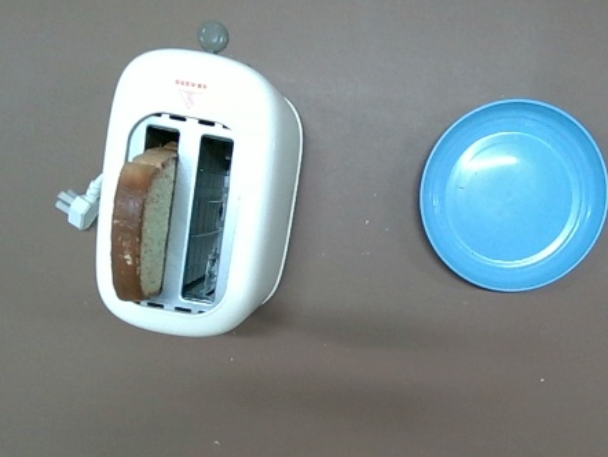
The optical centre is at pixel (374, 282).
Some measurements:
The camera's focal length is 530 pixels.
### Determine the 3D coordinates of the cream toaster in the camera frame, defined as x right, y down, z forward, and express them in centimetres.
(-14.0, -7.0, 42.7)

